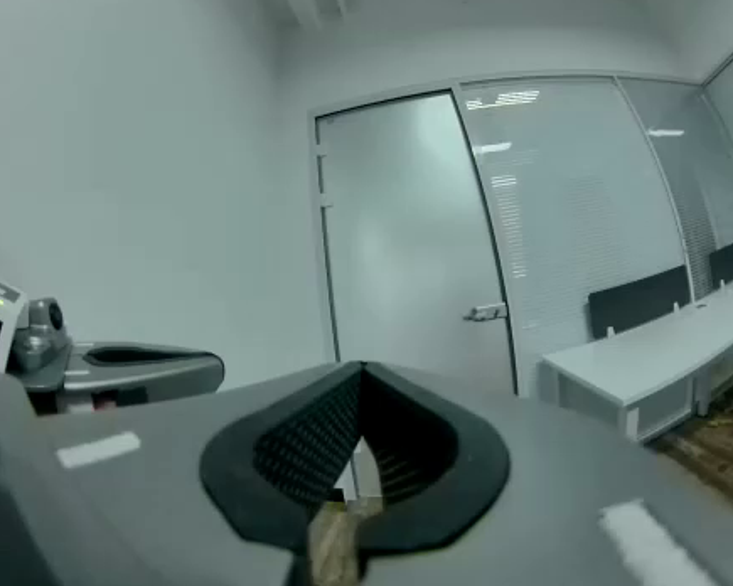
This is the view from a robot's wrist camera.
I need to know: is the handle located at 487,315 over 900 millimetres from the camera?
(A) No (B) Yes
B
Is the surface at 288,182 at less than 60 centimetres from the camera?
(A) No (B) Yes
A
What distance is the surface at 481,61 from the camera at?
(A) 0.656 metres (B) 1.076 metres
B
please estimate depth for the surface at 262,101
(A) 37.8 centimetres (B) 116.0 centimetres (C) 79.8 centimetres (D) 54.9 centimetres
B
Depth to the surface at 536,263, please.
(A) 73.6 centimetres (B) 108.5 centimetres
B
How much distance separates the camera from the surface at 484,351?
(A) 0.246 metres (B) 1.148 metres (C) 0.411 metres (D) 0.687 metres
B
